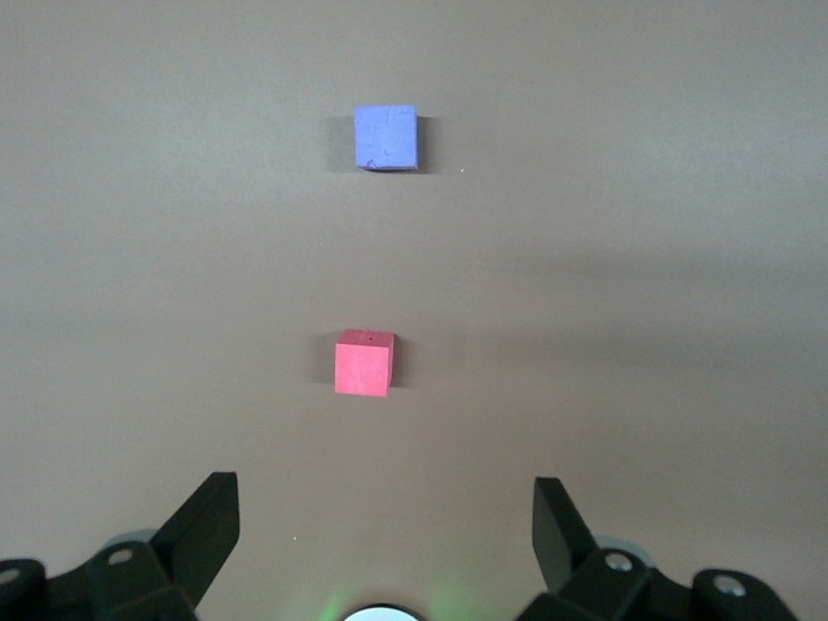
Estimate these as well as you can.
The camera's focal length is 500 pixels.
- Up or down: which image direction moves the gripper toward the purple-blue cube at 386,137?
- Up
- If the gripper wants to line up with the purple-blue cube at 386,137, which way should it move laterally?
- Left
- Is the pinkish-red cube at 364,364 located left of the jaws in this frame?
- Yep
- With the purple-blue cube at 386,137 as the fixed target, is the pinkish-red cube at 364,364 moved down or up in the image?
- Up
